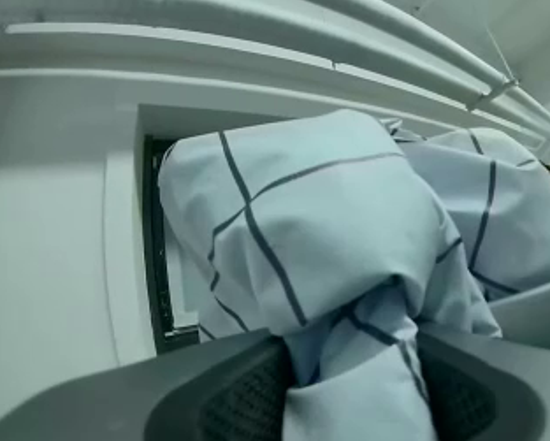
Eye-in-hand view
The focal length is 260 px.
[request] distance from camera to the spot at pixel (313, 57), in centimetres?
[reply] 105 cm, roughly.
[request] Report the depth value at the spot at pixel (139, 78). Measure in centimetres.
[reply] I'd estimate 95 cm.
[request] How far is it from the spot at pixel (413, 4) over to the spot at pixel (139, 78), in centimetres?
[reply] Around 240 cm, point to point.
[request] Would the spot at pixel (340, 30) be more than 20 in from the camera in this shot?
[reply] Yep.
